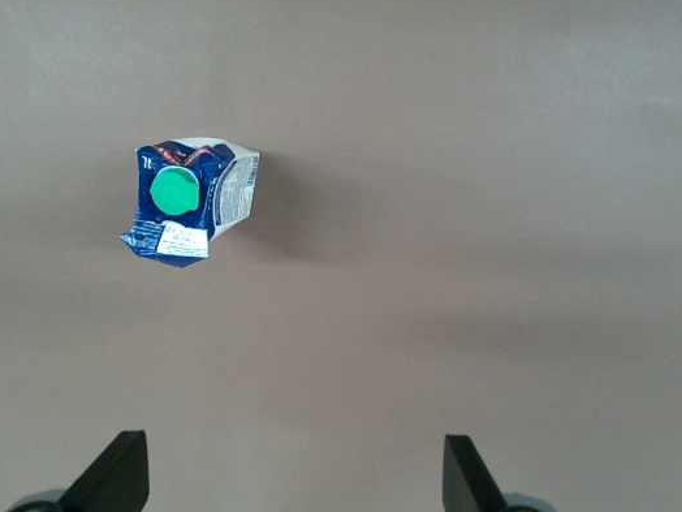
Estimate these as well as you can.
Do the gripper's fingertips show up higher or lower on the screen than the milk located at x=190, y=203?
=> The gripper's fingertips are lower in the photo.
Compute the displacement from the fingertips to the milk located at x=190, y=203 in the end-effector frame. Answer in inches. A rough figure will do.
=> Seen from the gripper's frame, the fingertips reach the milk located at x=190, y=203 by moving 3 inches left, 3 inches up and 8 inches forward.
